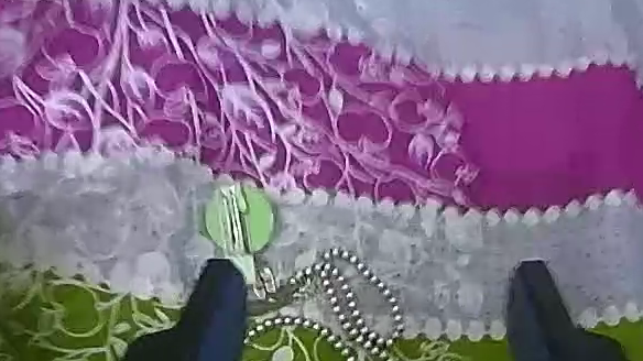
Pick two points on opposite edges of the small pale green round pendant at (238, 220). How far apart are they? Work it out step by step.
Real span ≈ 2.5 cm
Endpoints: (202, 220), (274, 220)
Span in the image = 274 - 202 = 72 px
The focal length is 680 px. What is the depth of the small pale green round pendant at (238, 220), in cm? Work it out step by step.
Depth = focal length * real span / span in the image = 680 * 2.5 / 72 = 23.6 cm
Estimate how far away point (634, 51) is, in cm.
30.8
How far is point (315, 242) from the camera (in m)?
0.242
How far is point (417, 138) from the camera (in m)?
0.264
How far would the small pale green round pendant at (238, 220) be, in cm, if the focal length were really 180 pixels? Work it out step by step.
Depth = focal length * real span / span in the image = 180 * 2.5 / 72 = 6.2 cm
